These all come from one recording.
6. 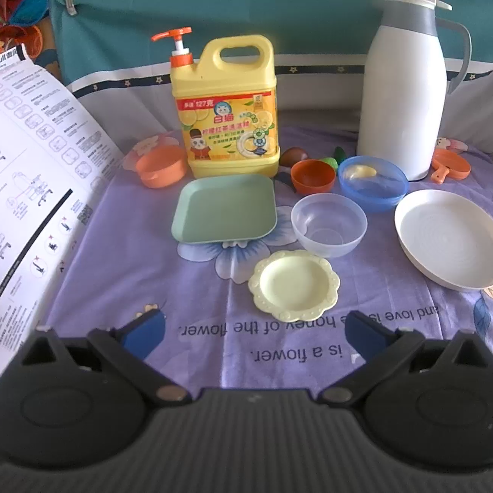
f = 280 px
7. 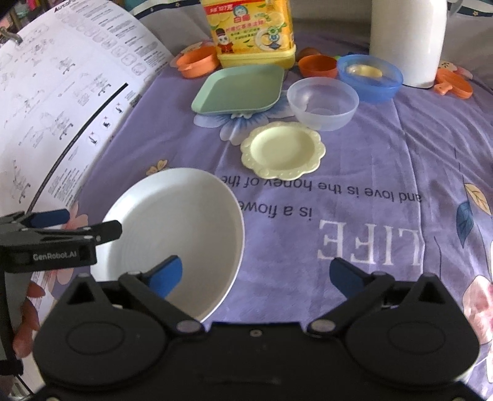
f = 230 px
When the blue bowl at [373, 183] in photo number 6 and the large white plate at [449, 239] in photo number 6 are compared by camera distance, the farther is the blue bowl.
